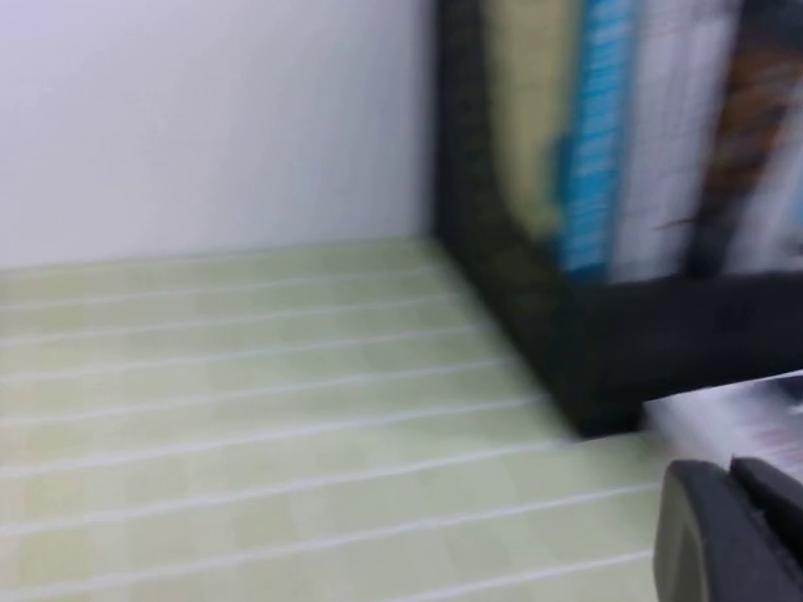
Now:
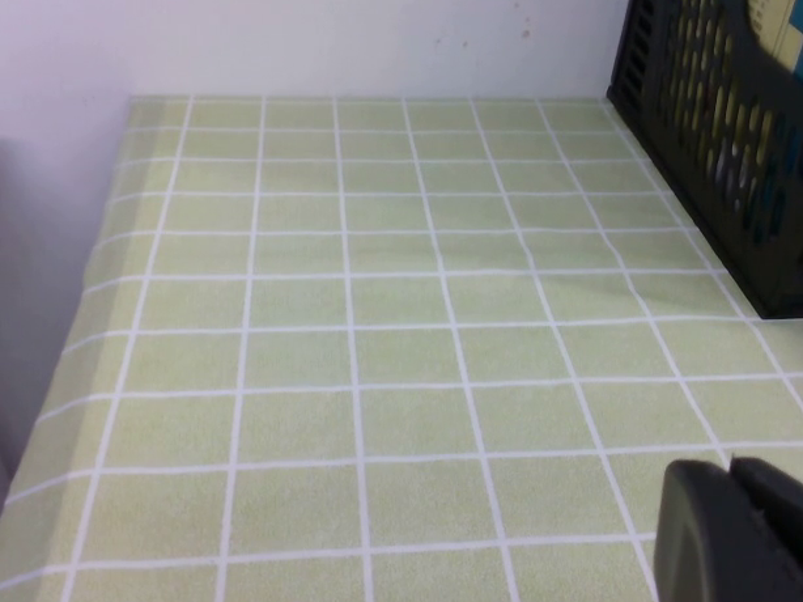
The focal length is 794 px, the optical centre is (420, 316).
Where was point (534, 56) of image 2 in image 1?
[365, 205]
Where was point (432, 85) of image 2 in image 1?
[274, 236]
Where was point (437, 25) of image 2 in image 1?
[272, 186]
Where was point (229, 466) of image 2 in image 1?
out of view
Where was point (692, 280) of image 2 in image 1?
[511, 411]
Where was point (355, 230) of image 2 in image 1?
[204, 397]
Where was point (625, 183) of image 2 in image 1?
[452, 320]
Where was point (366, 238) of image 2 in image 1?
[216, 404]
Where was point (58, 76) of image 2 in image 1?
out of view
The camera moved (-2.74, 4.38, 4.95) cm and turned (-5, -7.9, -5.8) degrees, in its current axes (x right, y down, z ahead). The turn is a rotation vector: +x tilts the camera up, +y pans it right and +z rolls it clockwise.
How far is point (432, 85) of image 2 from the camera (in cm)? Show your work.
Match in image 1: (274, 236)
Lens distortion: small
Corrected for the turn = (274, 236) rotated by (5, 7.9, 5.8) degrees = (396, 158)
Disparity in y = 158 - 85 = 73 px
Pixels from centre = 158 - 316 = -158 px
Depth = (focal length × move down - pixels from centre × move ahead) / disparity = (794 × 4.38 - (-158) × 4.95) / 73 = (3477.72 - (-782.1)) / 73 = 4259.82 / 73 = 58.4 cm
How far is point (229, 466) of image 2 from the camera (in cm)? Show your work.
Match in image 1: out of view, so can't triangulate
Depth by eye ≈ 30.8 cm
